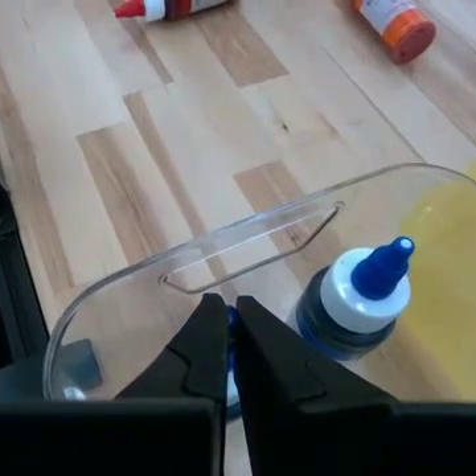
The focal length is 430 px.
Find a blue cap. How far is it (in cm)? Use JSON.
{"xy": [378, 273], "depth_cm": 13.5}
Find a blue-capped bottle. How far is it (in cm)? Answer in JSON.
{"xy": [355, 299], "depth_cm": 14.2}
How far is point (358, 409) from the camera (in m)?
0.04
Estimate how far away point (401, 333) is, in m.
0.24
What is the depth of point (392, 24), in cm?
33.7
